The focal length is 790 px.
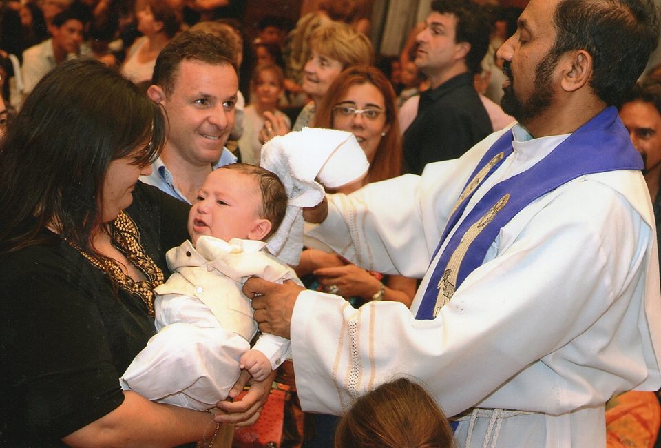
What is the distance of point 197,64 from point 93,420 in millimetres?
1738

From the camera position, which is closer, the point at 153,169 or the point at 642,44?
the point at 642,44

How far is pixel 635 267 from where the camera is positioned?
7.60 feet

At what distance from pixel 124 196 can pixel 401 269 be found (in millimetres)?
1331

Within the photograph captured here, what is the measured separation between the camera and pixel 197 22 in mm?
6277

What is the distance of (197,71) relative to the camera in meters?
3.19

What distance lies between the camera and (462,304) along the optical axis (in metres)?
2.21

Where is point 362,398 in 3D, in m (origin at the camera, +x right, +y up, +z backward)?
(0.07, -0.41, -1.85)

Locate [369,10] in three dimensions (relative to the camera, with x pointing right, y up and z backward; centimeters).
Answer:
(37, 203, -755)

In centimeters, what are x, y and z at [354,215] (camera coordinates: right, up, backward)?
(9, 3, -306)

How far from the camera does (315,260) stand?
11.6 feet

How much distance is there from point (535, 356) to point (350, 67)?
2.25 m

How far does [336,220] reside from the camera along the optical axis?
3029 millimetres

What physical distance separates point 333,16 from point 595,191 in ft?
15.7

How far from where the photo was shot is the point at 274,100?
17.8 ft

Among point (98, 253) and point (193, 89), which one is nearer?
point (98, 253)

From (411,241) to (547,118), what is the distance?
770 millimetres

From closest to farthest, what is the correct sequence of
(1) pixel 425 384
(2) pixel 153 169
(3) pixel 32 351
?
(3) pixel 32 351 → (1) pixel 425 384 → (2) pixel 153 169

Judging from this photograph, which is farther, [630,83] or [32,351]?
[630,83]

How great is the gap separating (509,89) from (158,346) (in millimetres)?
1406

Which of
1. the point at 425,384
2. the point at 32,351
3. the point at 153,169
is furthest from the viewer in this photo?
the point at 153,169

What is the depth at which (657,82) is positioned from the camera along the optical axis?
4.34m

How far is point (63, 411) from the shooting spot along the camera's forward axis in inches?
71.6
